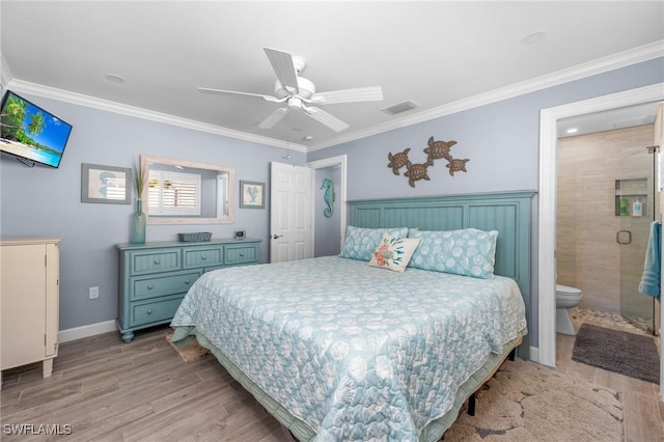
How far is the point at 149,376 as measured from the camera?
2229mm

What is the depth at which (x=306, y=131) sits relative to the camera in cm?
398

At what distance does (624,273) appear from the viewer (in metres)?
3.57

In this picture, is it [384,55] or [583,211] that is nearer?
[384,55]

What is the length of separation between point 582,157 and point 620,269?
1527 mm

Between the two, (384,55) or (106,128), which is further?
(106,128)

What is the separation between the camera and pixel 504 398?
1936 mm

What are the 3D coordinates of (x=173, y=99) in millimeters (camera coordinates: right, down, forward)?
(-1632, -1258, 2934)

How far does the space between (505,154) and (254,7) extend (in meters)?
2.41

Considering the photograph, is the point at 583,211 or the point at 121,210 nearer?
the point at 121,210

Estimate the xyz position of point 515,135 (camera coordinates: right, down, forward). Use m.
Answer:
(1.69, -0.79, 2.62)

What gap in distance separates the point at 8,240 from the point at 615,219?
20.3 ft

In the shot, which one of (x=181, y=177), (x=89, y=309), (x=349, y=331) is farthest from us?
(x=181, y=177)

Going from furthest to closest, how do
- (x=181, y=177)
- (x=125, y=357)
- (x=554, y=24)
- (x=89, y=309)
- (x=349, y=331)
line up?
(x=181, y=177) > (x=89, y=309) > (x=125, y=357) > (x=554, y=24) > (x=349, y=331)

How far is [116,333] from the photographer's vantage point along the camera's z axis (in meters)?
3.04

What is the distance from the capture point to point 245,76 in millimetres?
2406

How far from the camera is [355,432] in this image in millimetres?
1063

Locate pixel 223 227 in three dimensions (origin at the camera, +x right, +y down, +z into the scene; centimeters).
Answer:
(-150, 9, 395)

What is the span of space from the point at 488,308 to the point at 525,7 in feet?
5.95

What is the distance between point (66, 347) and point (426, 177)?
13.2 feet

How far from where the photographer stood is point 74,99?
2834 millimetres

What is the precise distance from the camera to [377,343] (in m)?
1.17

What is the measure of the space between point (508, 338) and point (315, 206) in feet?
13.0
